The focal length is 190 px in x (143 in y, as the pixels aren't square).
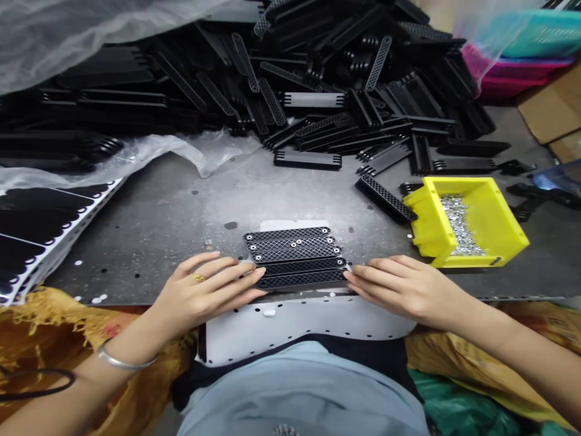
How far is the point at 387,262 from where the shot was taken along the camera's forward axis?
218 mm

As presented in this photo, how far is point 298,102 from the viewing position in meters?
0.406

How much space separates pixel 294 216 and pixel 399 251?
19.6 cm

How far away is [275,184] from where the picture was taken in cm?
36.6

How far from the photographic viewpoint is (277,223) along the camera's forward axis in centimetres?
33.5

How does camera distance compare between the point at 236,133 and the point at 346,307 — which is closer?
the point at 346,307

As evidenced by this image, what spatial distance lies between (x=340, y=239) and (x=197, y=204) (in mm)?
264

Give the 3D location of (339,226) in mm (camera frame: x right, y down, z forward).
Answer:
(87, 21, 342)

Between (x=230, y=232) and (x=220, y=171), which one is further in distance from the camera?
(x=220, y=171)

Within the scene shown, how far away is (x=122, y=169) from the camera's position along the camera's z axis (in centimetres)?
29.1

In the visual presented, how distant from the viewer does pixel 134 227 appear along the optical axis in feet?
1.040

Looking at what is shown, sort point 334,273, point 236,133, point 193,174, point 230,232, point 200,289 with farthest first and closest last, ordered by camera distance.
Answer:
1. point 236,133
2. point 193,174
3. point 230,232
4. point 334,273
5. point 200,289

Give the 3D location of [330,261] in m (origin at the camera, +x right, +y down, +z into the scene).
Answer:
(0.059, 0.084, 0.280)

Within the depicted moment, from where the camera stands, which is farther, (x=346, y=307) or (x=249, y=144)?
(x=249, y=144)

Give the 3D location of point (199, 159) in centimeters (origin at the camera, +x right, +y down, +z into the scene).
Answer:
(-16.1, -13.6, 33.9)

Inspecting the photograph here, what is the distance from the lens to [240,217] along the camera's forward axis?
33.5 centimetres

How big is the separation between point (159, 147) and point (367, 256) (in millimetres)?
403

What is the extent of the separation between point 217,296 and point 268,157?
33.4cm

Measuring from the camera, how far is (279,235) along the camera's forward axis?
29.1cm

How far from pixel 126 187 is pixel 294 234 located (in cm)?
32.4

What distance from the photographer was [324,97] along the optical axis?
0.402 metres

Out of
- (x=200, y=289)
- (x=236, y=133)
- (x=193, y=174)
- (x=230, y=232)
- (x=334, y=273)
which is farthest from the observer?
(x=236, y=133)

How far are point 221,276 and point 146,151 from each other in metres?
0.285
